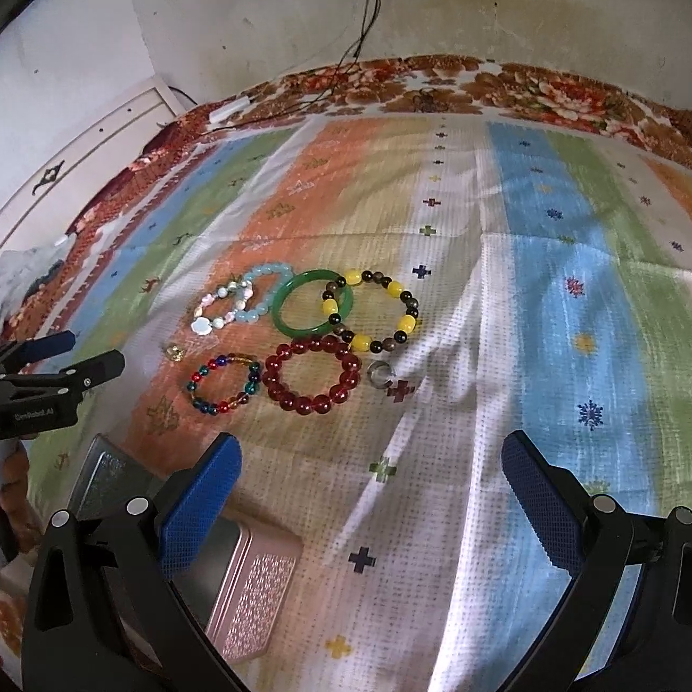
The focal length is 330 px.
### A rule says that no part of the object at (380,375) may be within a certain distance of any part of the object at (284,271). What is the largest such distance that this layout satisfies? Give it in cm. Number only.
11

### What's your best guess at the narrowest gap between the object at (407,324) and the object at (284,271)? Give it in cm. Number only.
5

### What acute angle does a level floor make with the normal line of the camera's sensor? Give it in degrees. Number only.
54

